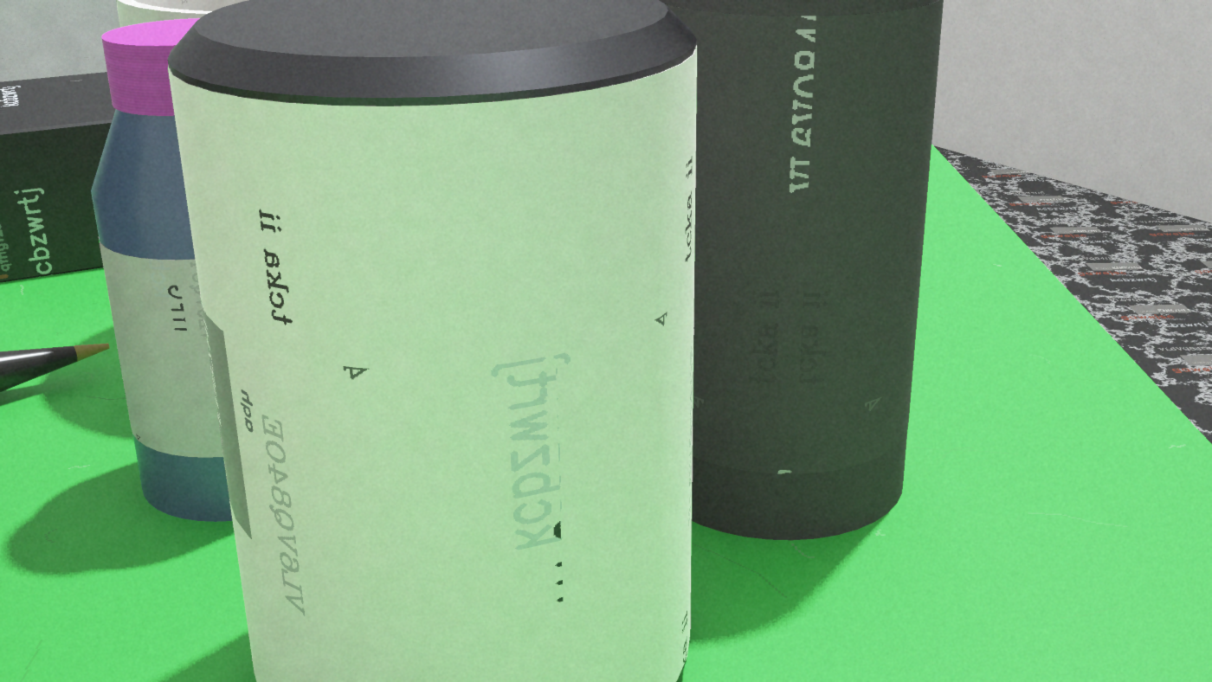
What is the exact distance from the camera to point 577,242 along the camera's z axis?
0.558ft

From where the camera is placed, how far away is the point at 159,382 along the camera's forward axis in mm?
265

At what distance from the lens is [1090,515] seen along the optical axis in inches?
10.73

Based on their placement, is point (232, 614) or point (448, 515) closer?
point (448, 515)

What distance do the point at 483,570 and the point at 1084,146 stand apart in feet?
12.243

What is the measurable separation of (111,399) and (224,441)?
0.491 feet

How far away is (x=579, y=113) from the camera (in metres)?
0.164

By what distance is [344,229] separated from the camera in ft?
0.538

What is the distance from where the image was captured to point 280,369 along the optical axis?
0.176 metres

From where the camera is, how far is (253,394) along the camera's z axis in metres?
0.182

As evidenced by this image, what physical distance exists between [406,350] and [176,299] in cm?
10.4

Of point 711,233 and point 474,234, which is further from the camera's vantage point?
point 711,233

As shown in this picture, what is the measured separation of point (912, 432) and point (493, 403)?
160mm

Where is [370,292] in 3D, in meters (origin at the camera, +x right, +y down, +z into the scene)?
(-0.030, -0.006, 0.167)

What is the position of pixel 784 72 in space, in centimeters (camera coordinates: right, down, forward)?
(3.1, -4.6, 22.9)

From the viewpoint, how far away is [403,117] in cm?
15.8

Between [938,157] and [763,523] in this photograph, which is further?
[938,157]
